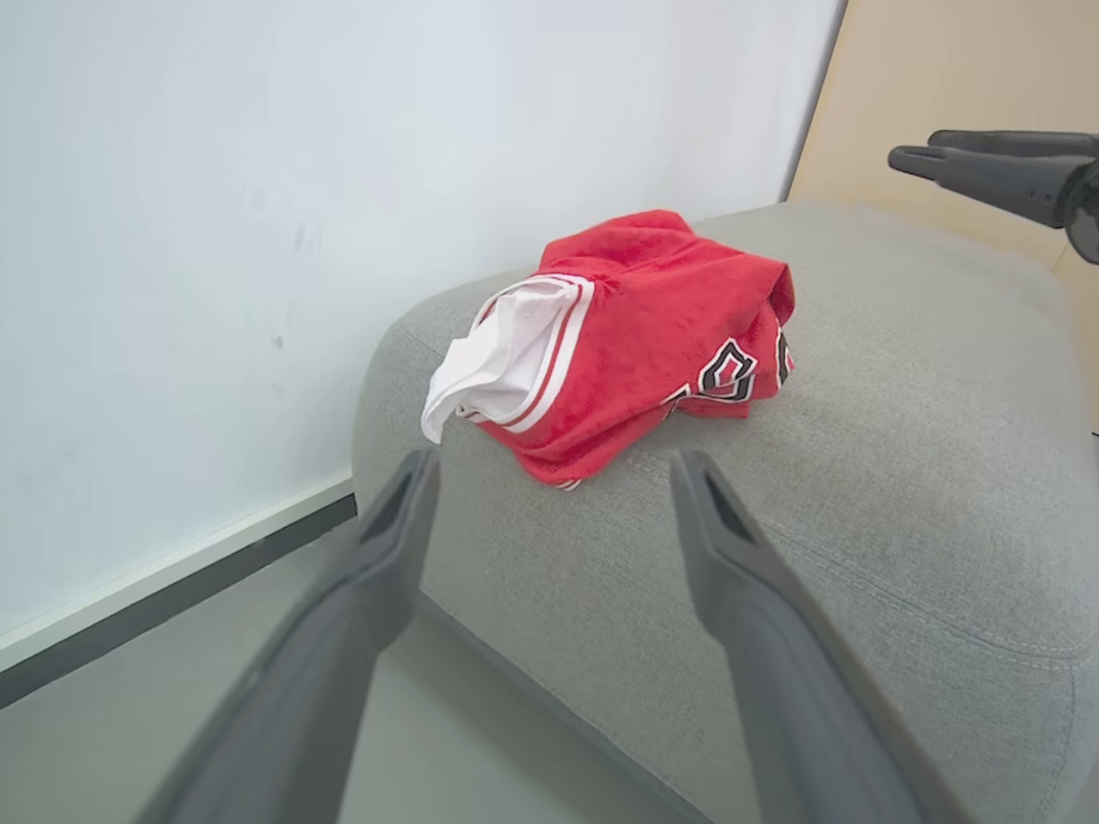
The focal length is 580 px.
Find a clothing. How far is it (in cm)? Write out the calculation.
Location: (632, 336)
Edges: (422, 421), (788, 273)
Size in pixels = √((788 − 422)² + (421 − 273)²) = 395 px
Physical size ≈ 24.0 cm
Depth = focal length × physical size / size in pixels = 580 × 24.0 / 395 = 35.2 cm
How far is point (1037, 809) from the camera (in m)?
0.28
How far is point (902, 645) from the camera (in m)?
0.29
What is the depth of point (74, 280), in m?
0.39
